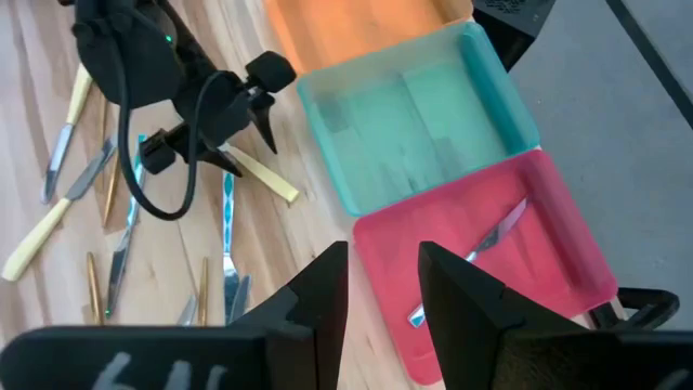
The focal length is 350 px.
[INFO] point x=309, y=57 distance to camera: 0.504 metres
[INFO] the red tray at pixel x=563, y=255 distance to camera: 0.446 metres
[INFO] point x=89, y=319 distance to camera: 0.411 metres
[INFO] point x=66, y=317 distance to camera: 0.410 metres
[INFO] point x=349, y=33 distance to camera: 0.516 metres
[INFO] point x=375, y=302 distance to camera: 0.433 metres
